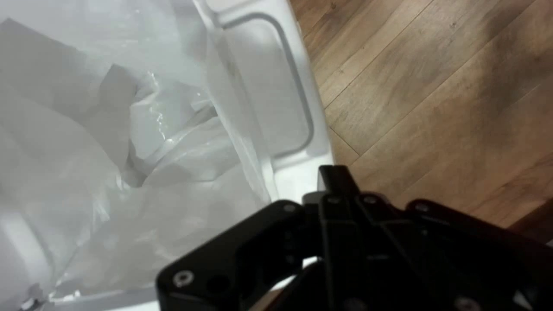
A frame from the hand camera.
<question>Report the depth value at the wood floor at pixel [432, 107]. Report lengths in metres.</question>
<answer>0.745</answer>
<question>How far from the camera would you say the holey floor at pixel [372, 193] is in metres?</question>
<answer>not visible</answer>
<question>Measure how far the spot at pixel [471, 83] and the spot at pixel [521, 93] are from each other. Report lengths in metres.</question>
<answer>0.112</answer>
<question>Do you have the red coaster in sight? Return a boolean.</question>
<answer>false</answer>
